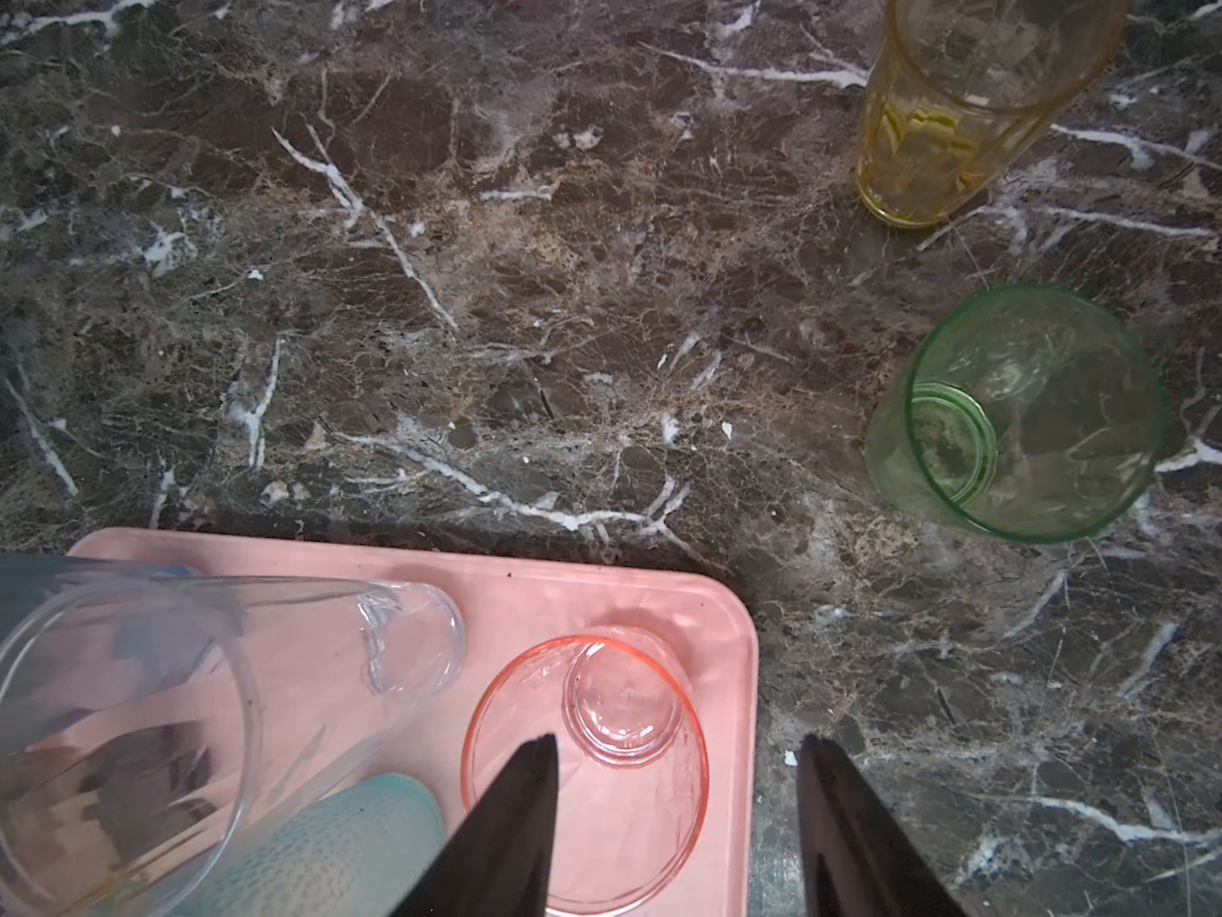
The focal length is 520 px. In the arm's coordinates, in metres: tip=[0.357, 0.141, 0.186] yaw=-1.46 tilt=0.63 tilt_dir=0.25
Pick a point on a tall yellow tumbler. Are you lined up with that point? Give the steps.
Tall yellow tumbler: at (971, 111)
Where the gripper would land if it went straight down: (699, 636)
Error right in the picture ~ 0.104 m
Error up in the picture ~ 0.187 m
Picture right, in the arm's axes = (cos(yaw), sin(yaw)) = (cos(-1.46), sin(-1.46)) = (0.111, -0.994)
Picture up, in the arm's axes = (-sin(yaw), cos(yaw)) = (0.994, 0.111)
Move = error right * picture right + error up * picture up = 0.104 * (0.111, -0.994) + 0.187 * (0.994, 0.111) = (0.197, -0.083) m
Goal = tip + move = (0.357, 0.141) + (0.197, -0.083) = (0.554, 0.058) m
Distance to move = sqrt(0.197**2 + (-0.083)**2) = 0.214 m
Lined up (within 0.02 m)? 0.214 >= 0.02, so no
